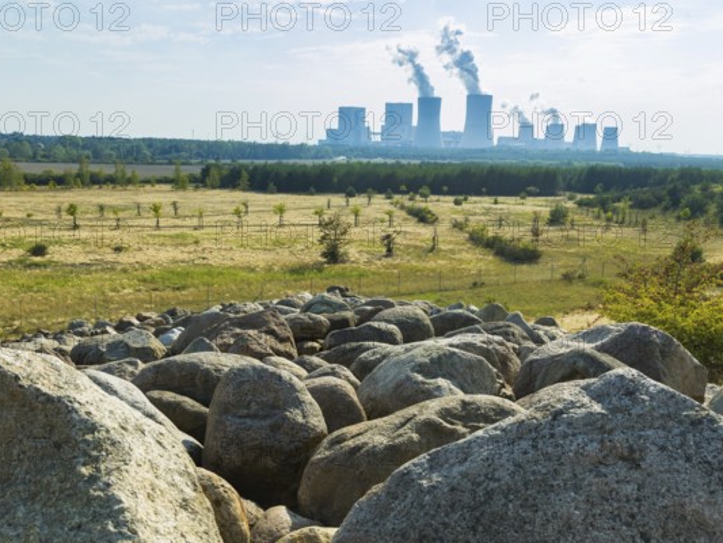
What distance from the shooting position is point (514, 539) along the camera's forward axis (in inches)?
199

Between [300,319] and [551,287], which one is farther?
[551,287]

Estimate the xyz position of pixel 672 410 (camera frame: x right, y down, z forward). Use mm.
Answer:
(1946, 871, 5397)

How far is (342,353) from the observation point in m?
17.0

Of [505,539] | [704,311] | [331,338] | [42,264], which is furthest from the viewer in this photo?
[42,264]

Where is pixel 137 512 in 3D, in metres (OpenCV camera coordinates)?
(-1.40, 1.51, 5.34)

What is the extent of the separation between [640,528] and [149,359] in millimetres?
16337

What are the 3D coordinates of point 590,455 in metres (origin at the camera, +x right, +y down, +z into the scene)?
(1.40, 1.12, 5.26)

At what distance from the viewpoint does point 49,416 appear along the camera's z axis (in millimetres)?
5750

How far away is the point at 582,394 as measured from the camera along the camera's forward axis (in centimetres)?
562

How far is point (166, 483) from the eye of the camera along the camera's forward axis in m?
5.77

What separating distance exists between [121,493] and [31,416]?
0.90 m

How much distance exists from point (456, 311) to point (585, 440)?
680 inches

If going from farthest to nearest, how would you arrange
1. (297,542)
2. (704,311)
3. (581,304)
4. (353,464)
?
(581,304)
(704,311)
(353,464)
(297,542)

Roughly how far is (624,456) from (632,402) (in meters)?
0.39

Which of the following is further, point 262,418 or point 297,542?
point 262,418

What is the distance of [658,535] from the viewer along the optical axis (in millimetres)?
4983

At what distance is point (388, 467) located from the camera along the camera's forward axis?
8.34m

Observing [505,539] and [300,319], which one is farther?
[300,319]

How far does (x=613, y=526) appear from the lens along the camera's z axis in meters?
5.00

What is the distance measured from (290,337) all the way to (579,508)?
13.5 metres

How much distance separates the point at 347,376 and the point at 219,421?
379cm

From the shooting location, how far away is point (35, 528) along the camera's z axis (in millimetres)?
5263
